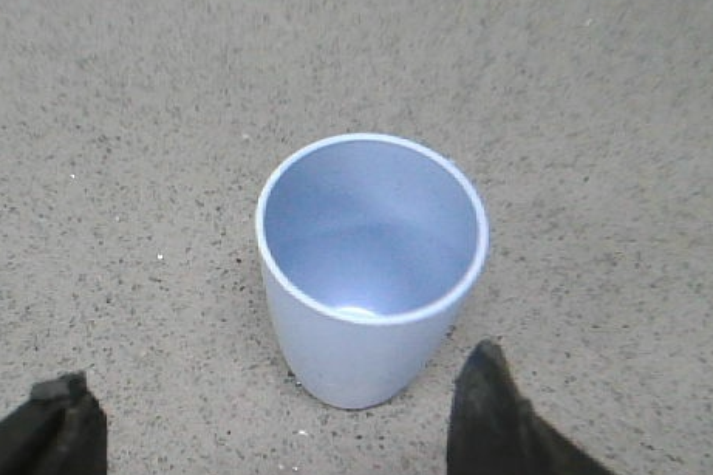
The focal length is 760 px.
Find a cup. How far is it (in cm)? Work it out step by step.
Position in the image: (370, 223)
Edges: (354, 134), (400, 388)
Span in the image = √((400 - 354)² + (388 - 134)²) = 258 px
Physical span ≈ 10.1 cm
Distance from the camera = focal length × physical span / span in the image = 760 × 10.1 / 258 = 29.8 cm
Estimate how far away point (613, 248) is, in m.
0.378
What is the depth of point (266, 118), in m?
0.426
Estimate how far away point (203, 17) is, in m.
0.473
